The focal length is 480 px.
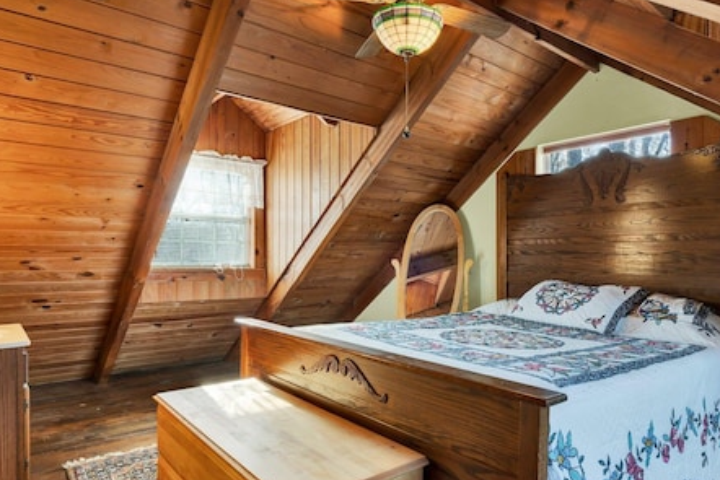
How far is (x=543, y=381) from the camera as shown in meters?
1.45

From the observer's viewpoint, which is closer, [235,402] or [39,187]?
[235,402]

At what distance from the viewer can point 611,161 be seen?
121 inches

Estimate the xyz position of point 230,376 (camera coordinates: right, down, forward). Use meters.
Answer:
(-1.17, 1.25, 4.34)

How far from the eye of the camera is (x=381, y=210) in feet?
12.8

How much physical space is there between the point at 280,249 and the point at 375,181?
51.6 inches

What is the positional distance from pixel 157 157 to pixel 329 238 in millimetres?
1472

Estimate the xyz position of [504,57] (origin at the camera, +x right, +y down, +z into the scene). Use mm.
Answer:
(941, -1178, 3104)

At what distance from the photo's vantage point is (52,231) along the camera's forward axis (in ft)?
9.86

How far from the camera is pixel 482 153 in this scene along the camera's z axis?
12.7 feet

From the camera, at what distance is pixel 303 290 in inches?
173

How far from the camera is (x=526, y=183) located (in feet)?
11.6

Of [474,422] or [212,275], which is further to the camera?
[212,275]

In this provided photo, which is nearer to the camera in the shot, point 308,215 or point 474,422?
point 474,422

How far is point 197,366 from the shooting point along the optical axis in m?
4.75

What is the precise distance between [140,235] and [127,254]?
271 millimetres

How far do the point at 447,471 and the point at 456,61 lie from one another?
2.32 meters

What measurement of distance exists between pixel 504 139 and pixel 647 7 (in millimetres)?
1947

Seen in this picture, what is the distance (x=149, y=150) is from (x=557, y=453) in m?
2.55

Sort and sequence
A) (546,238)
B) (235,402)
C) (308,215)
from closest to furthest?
(235,402), (546,238), (308,215)

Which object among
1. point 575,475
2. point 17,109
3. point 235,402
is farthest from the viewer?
point 17,109

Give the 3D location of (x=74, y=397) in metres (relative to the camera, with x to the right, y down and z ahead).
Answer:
(-2.27, 1.27, 3.87)

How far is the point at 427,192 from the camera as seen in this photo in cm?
399
